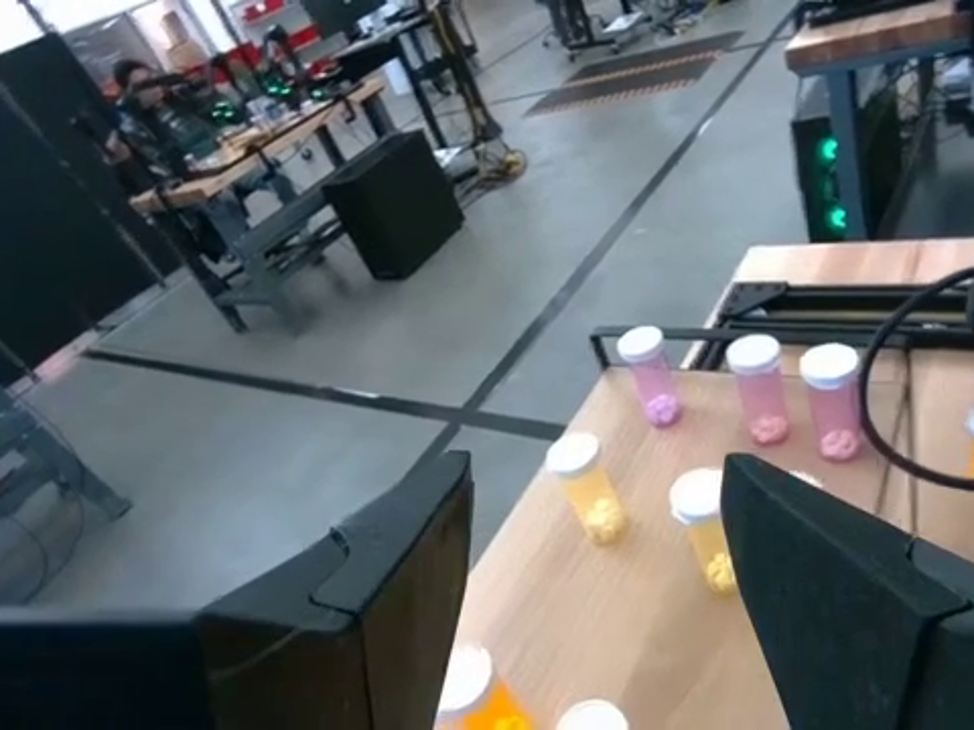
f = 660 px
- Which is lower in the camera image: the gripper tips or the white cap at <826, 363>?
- the gripper tips
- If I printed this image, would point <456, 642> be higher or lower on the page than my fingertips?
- lower
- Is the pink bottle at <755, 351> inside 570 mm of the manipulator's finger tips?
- yes
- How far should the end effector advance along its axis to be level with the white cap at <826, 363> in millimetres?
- roughly 203 mm
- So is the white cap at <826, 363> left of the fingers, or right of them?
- right
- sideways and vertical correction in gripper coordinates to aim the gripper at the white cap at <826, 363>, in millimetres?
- 123 mm to the right; 50 mm down
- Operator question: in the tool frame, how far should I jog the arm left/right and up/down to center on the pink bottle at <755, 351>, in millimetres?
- 96 mm to the right; 52 mm down
